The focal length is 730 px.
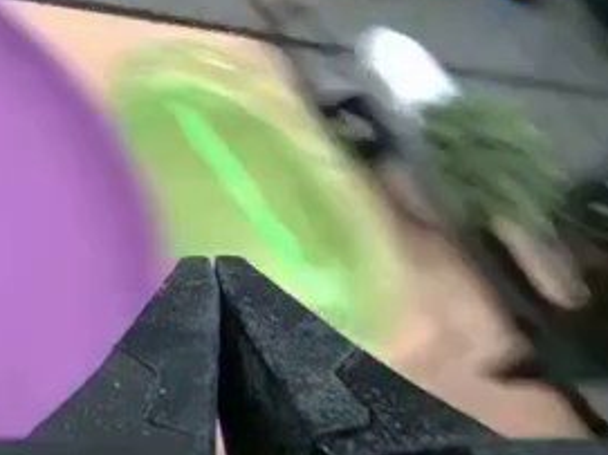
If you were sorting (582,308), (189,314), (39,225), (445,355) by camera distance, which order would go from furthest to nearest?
(445,355), (582,308), (39,225), (189,314)

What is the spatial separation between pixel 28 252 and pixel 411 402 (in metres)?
0.154

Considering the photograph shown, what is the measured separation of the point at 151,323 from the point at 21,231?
13.3 cm

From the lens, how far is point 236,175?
316 mm

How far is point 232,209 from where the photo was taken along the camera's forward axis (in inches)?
11.84

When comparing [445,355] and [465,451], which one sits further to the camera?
[445,355]

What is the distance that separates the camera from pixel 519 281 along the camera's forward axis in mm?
802

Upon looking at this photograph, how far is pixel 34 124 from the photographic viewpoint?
21.2cm

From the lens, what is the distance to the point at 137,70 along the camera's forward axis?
30.3 cm

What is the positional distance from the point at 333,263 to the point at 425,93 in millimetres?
454

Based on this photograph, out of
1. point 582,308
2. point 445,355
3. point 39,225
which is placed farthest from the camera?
point 445,355

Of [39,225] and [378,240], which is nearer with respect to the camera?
[39,225]

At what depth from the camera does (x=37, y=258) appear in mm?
195

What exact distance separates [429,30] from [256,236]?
3377 mm

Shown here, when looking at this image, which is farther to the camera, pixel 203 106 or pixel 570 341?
pixel 570 341

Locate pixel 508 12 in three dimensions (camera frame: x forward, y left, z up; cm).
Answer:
(422.9, -109.3, 119.2)

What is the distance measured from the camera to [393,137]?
0.770 meters

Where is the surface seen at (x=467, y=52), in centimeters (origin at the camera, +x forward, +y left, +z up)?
(362.9, -75.3, 83.6)

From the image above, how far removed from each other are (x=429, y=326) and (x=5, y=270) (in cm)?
52.6

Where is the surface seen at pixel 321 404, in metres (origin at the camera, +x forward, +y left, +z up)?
(0.065, -0.001, -0.015)

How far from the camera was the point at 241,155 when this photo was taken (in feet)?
1.067

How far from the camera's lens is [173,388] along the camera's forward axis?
0.065 metres
